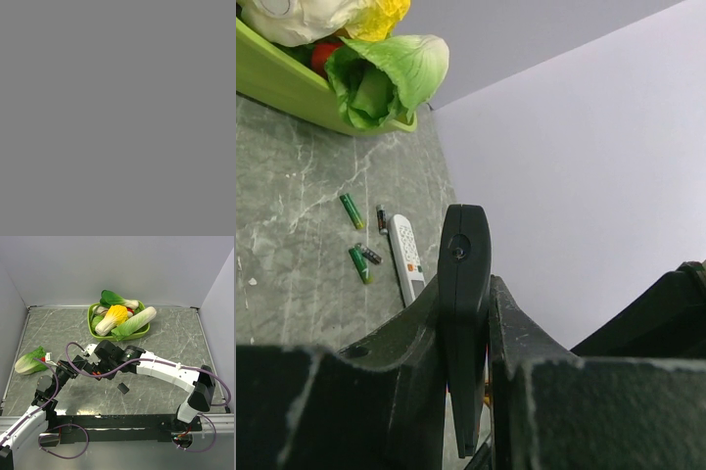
In terms of distance to the camera, which is greater: the spot at column 315, row 82 or the black remote control @ column 464, row 284? The spot at column 315, row 82
Is the white remote @ column 407, row 256 more than 80 centimetres from where the picture was taken? Write 1 for yes and 0 for no. 0
depth from camera for the spot at column 335, row 305
Roughly is fine. Spell it out. Thirty-seven centimetres
Please verify whether the lens is less than 60 centimetres from the spot at column 358, row 64. Write 1 for yes and 0 for no. 1
Length of the straight line joining the white remote @ column 407, row 256 and the black remote control @ column 464, row 284? Roughly is fine. Spell it out. Forty-one centimetres
I need to know which of the spot at column 574, row 171 and the spot at column 650, row 451 is farther from the camera. The spot at column 574, row 171
What's the z-distance of the spot at column 601, row 164 from the camera? Roughly is fine. Spell it out. Eighty-three centimetres
Where along the depth axis is the spot at column 555, row 134, counting from the camera? Roughly is fine. Spell it out. Eighty-eight centimetres
